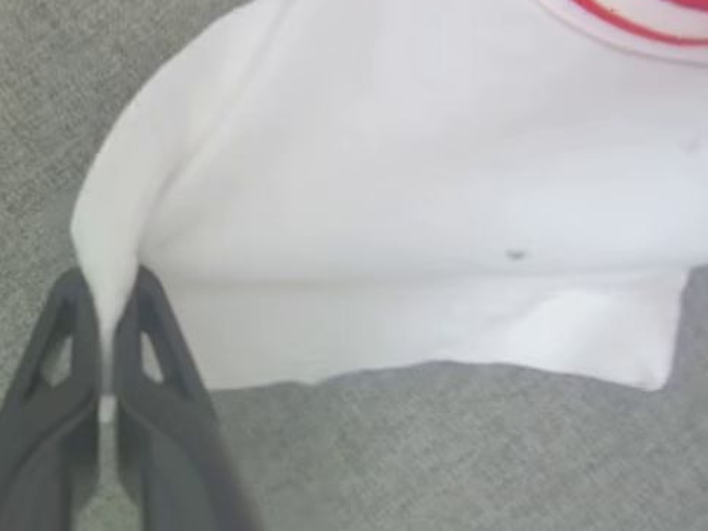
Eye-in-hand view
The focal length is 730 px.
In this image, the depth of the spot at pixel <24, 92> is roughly 12 centimeters.
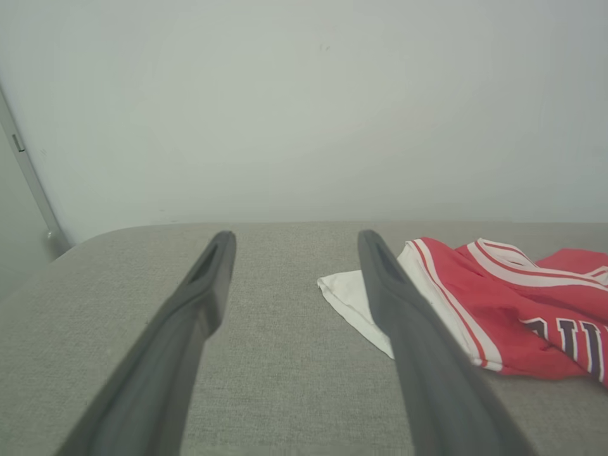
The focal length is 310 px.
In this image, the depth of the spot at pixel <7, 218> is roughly 64 centimeters.
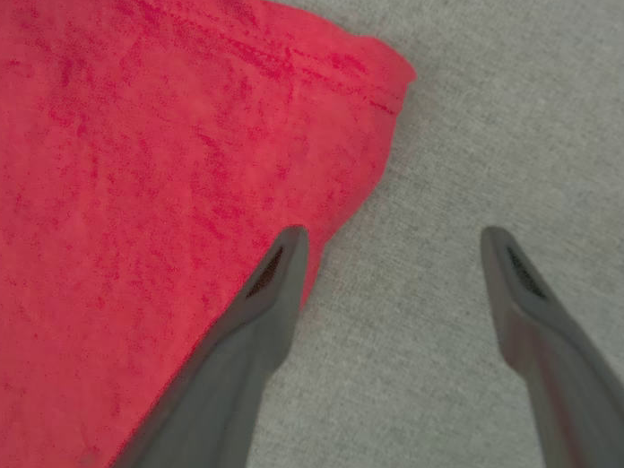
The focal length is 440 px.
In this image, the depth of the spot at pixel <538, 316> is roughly 7 centimeters.
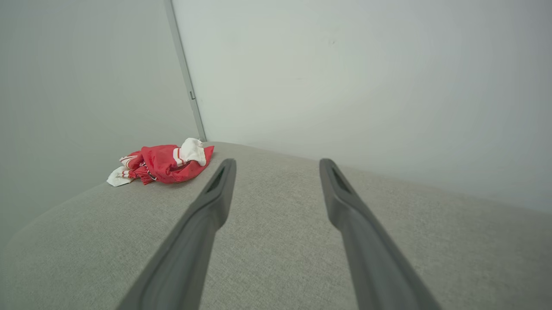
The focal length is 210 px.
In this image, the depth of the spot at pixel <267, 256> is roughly 25 centimeters.
